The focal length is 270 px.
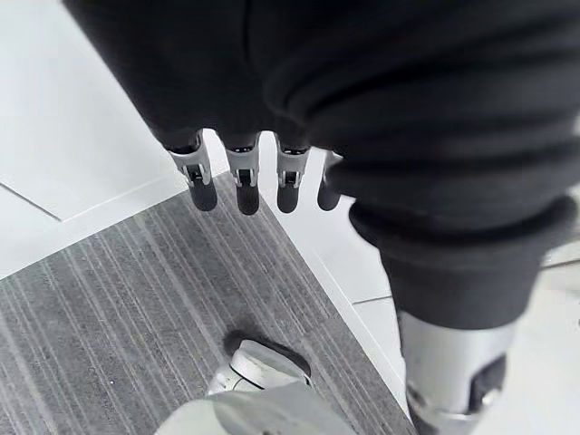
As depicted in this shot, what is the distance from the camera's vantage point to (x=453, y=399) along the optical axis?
7.1 centimetres

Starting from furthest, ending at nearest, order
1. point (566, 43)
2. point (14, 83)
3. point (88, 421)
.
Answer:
point (88, 421) → point (14, 83) → point (566, 43)

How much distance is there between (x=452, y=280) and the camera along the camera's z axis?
0.163 feet

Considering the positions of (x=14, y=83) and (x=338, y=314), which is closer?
(x=14, y=83)

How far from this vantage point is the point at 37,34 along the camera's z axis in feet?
0.870

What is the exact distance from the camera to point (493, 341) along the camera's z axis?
2.42 inches

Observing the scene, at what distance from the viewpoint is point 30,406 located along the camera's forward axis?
46.6 centimetres

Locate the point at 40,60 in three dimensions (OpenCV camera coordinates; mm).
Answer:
(-274, -175, 285)

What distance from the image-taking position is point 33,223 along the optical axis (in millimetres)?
470

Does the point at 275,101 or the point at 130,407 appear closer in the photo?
the point at 275,101

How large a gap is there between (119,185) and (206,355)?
1.157 feet

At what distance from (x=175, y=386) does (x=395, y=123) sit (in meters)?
0.602

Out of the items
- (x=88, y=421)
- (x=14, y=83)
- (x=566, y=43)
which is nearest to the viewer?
(x=566, y=43)

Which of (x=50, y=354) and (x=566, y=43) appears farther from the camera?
(x=50, y=354)

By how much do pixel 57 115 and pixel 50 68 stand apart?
65 mm

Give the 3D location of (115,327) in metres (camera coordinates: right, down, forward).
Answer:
(-0.343, 0.190, 0.511)

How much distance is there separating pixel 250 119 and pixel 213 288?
514 mm

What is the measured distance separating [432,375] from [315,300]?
52.0 cm

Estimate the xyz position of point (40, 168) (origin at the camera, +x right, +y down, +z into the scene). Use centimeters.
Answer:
(-37.3, -8.3, 39.2)

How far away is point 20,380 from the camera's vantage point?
0.472 m

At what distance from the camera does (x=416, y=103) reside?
0.043 meters

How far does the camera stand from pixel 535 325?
0.818 ft

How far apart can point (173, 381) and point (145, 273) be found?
8.14 inches
